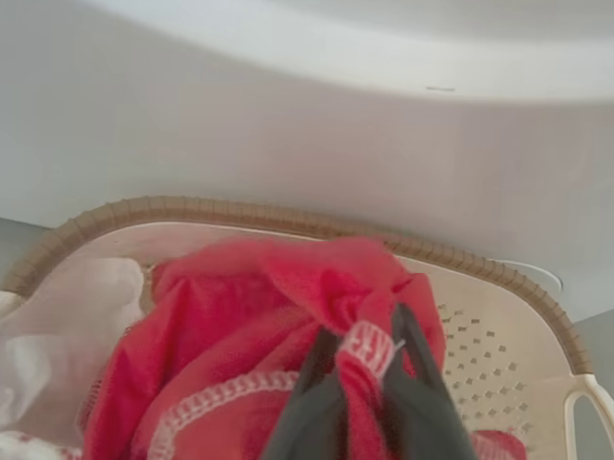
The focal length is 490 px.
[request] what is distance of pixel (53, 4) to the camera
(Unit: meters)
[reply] 0.160 meters
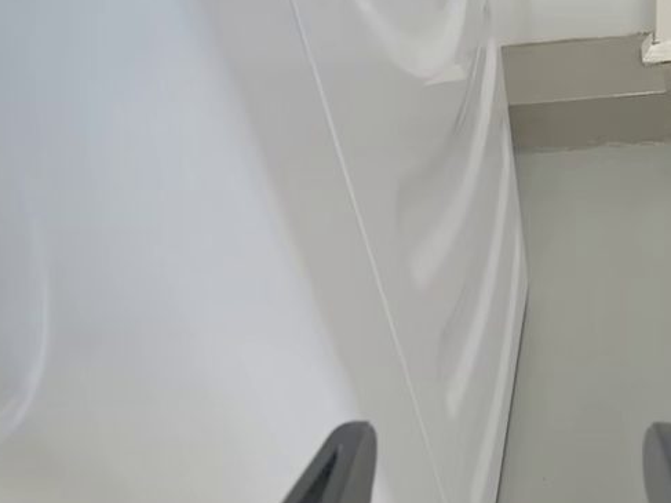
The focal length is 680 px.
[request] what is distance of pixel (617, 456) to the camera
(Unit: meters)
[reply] 0.494 meters
